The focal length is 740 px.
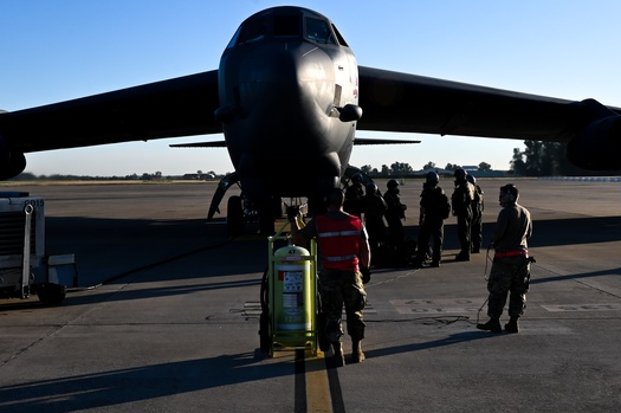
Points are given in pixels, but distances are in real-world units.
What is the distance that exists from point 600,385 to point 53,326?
5.57m

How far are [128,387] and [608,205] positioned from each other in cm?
3164

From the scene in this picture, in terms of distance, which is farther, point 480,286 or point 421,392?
point 480,286

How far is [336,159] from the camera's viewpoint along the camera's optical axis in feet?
46.0

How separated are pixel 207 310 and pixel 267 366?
2.75 metres

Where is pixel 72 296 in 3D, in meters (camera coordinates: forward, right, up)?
(10.14, -3.28, -1.23)

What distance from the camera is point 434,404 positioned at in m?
5.20

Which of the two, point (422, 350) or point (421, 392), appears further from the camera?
point (422, 350)

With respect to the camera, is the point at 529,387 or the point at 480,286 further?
the point at 480,286

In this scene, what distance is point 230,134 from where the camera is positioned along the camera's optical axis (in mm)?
14473

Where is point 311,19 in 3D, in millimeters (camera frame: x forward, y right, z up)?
(14246, 21, 3629)

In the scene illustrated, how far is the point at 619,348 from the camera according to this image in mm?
6826

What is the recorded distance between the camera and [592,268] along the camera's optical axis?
12.7 meters

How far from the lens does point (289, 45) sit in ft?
42.8

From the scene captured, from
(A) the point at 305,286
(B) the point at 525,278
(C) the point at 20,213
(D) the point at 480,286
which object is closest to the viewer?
(A) the point at 305,286

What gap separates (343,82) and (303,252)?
7734 millimetres

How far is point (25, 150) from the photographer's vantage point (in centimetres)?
2464

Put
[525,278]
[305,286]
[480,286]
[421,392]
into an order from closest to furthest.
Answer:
[421,392]
[305,286]
[525,278]
[480,286]

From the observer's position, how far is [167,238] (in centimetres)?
1919

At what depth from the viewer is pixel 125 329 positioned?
25.7 feet

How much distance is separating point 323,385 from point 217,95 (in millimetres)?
14348

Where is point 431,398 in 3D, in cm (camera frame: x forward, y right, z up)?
(534, 87, -137)

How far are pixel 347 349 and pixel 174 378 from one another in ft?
6.27
